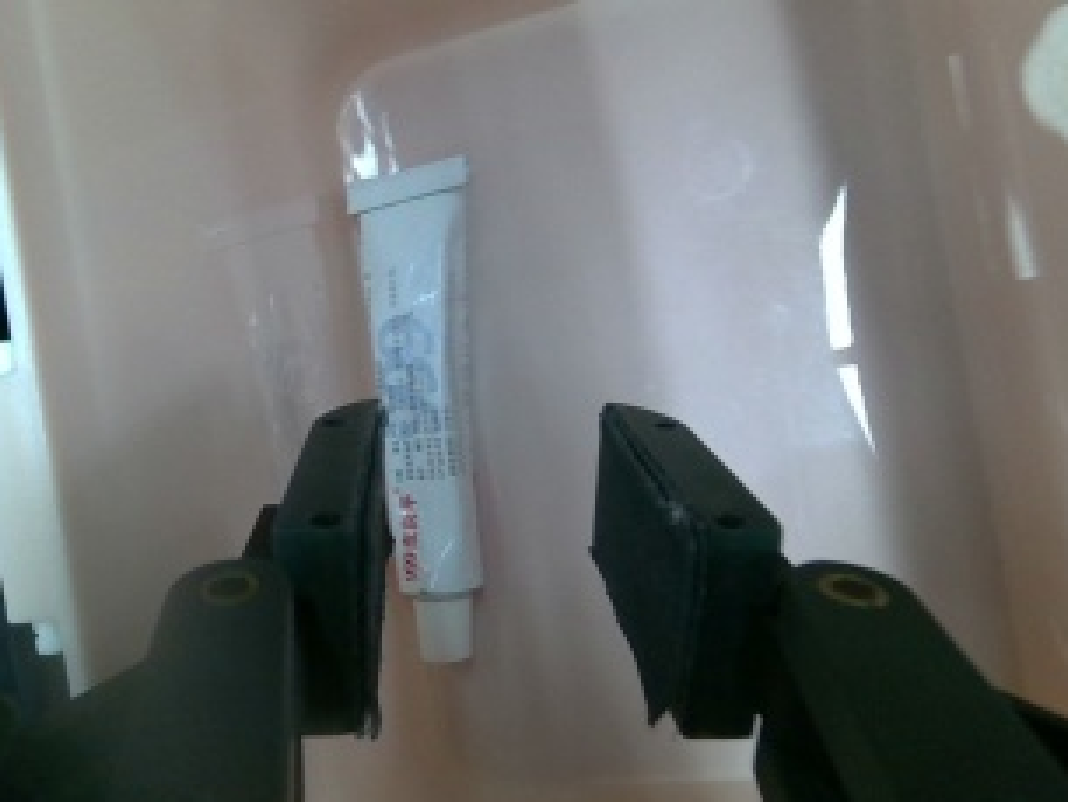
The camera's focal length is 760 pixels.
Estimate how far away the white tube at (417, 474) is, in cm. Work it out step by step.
Actual size ≈ 12.8 cm
Edge pixels: (407, 171), (424, 661)
Size in the image = √((424 - 407)² + (661 - 171)²) = 490 px
Distance from the camera = focal length · actual size / size in the image = 760 · 12.8 / 490 = 19.9 cm
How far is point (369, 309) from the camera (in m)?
0.203
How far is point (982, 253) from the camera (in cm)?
17.3
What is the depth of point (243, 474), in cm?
12.5
